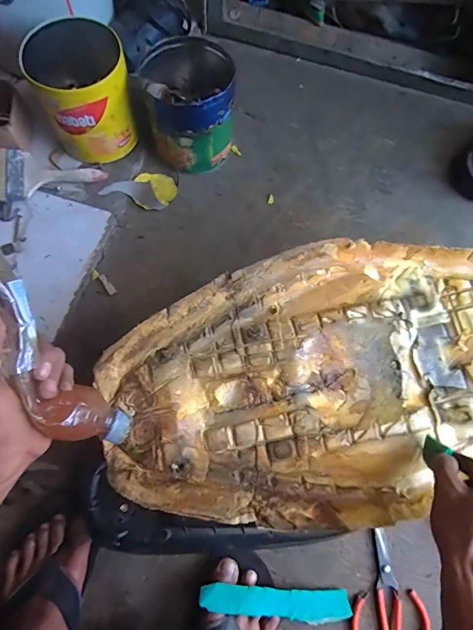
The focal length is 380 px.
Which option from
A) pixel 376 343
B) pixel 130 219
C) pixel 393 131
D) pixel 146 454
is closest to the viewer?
pixel 146 454

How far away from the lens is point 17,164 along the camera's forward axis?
63.8 centimetres

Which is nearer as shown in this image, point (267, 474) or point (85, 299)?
point (267, 474)

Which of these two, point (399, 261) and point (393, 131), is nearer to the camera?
point (399, 261)

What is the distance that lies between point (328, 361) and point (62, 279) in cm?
44.3

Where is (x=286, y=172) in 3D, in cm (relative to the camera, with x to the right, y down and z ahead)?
(9.5, -27.2, 72.8)

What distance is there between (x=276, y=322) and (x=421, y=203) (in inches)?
16.87

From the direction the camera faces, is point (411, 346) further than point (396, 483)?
Yes

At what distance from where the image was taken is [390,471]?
0.455 m

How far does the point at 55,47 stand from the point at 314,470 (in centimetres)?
74.6

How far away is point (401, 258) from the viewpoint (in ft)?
1.771

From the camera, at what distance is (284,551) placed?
0.531 m

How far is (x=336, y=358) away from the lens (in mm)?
495

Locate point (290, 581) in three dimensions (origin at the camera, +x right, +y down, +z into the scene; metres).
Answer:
(0.075, 0.366, 0.524)

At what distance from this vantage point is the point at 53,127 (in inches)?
26.07

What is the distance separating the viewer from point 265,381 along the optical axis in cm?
47.1

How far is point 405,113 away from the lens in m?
0.779

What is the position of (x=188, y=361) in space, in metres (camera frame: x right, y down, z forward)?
(-0.060, 0.058, 0.477)

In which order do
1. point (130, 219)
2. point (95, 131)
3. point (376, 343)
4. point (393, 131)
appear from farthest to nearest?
point (393, 131), point (130, 219), point (95, 131), point (376, 343)

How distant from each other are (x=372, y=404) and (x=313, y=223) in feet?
1.166

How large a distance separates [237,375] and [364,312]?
185 millimetres

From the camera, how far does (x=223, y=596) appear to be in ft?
1.575

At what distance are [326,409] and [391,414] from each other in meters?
0.081
